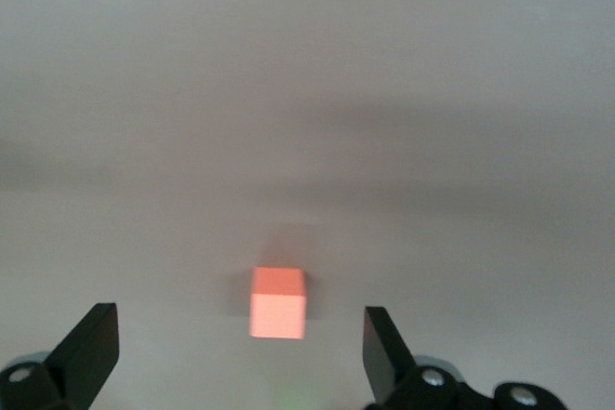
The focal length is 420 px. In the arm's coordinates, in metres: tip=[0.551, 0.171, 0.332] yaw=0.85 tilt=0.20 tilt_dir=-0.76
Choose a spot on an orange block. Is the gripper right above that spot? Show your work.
Orange block: at (277, 305)
Spot straight below the gripper: (261, 123)
Offset right in the picture ≈ 0.015 m
Offset up in the picture ≈ -0.210 m
Picture right, in the arm's axes = (cos(yaw), sin(yaw)) = (cos(0.85), sin(0.85)) = (0.660, 0.751)
Picture up, in the arm's axes = (-sin(yaw), cos(yaw)) = (-0.751, 0.660)
Move = offset right · picture right + offset up · picture up = 0.015 · (0.660, 0.751) + (-0.210) · (-0.751, 0.660) = (0.168, -0.127) m
New position = tip + move = (0.551, 0.171) + (0.168, -0.127) = (0.719, 0.044) m
Distance to move = √(0.168² + (-0.127)²) = 0.211 m
Lined up (within 0.02 m)? 0.211 ≥ 0.02, so no
